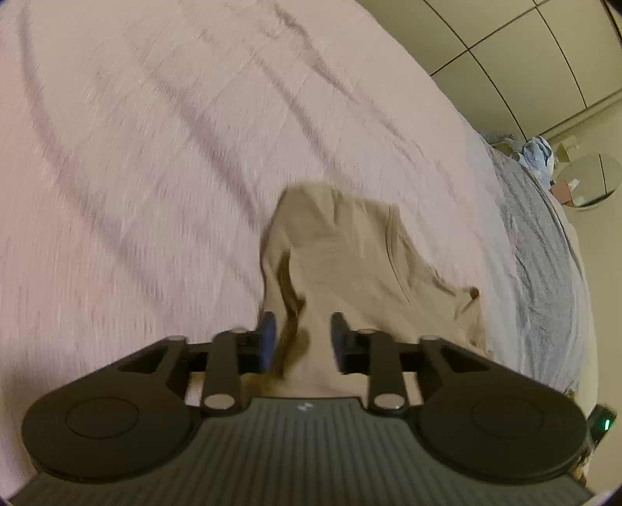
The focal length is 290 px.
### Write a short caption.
A robot gripper reaches toward a garment lying on a bed.

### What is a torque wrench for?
It tightens a bolt or nut to a set torque.

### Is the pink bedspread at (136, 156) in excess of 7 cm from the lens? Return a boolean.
true

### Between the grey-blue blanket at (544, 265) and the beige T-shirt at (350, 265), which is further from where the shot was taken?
the grey-blue blanket

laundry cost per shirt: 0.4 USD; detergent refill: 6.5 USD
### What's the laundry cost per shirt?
0.4 USD

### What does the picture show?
A black two-jawed gripper is held over a beige piece of clothing on a pale pink bedspread, with pale panels and a wall in the background.

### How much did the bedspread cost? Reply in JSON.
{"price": null, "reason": "can't tell from the photo"}

